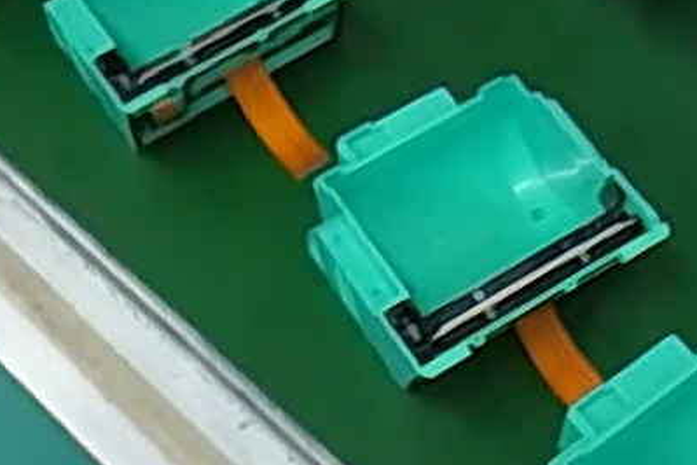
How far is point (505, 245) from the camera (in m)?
0.328
